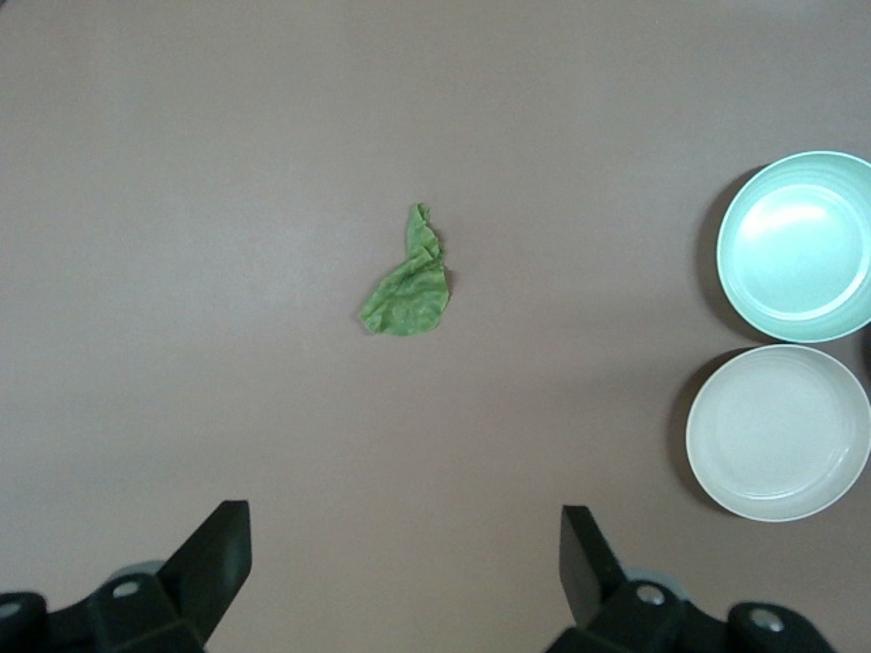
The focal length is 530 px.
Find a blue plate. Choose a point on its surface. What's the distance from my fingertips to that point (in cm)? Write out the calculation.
Where the fingertips would meet: at (406, 531), depth ≈ 16.4 cm
Blue plate: at (794, 245), depth ≈ 56.6 cm
Ahead = object depth - fingertip depth = 56.6 - 16.4 = 40.2 cm
Right of the fingertips ≈ 39.4 cm
Down from the fingertips ≈ -15.6 cm
Total distance = √(ahead² + right² + down²) = √(40.2² + 39.4² + (-15.6)²) = 58.4 cm
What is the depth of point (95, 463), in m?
0.623
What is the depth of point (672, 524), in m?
0.606
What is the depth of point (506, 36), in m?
0.559
